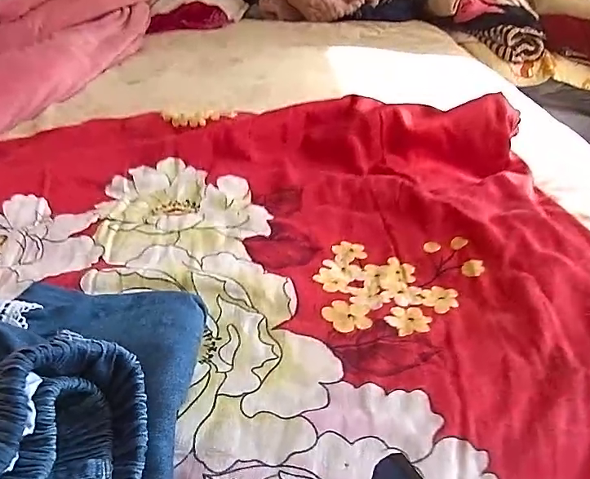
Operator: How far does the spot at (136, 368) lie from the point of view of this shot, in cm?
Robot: The spot at (136, 368) sits about 19 cm away.
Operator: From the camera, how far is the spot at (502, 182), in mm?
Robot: The spot at (502, 182) sits about 435 mm away.
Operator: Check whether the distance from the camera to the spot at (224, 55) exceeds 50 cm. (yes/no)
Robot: Yes.
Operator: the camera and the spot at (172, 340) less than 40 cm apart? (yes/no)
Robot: Yes.
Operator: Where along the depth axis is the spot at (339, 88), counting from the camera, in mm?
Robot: Roughly 795 mm from the viewpoint.
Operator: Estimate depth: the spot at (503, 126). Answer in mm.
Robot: Around 465 mm.
